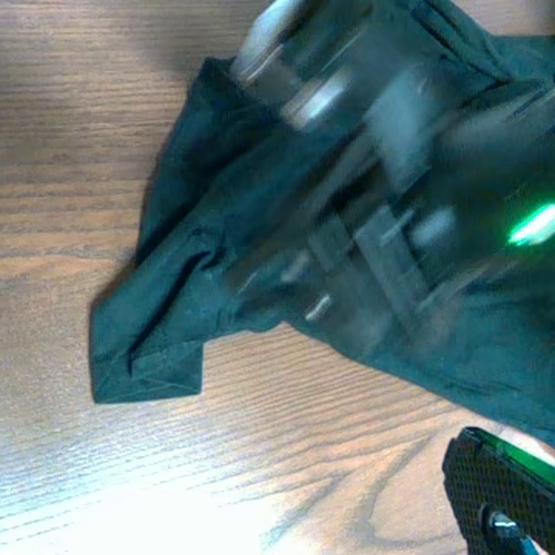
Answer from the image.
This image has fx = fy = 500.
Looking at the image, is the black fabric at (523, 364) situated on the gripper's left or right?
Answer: right
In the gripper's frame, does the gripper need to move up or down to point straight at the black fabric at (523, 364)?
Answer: down
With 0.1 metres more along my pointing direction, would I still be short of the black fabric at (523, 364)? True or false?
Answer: true
